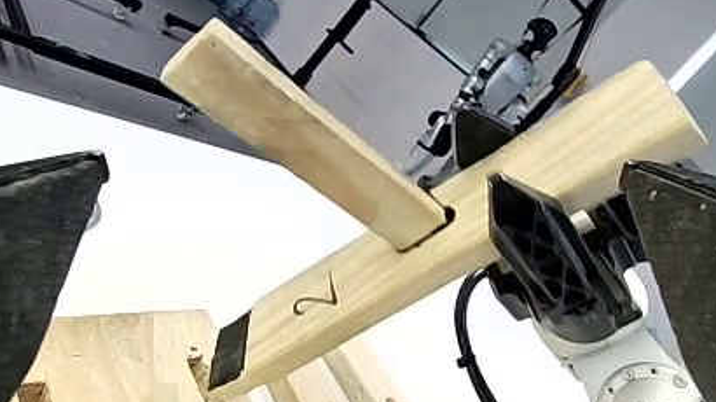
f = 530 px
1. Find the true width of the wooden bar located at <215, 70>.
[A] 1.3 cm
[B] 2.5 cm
B
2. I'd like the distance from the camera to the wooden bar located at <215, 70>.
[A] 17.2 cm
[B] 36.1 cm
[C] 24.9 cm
A
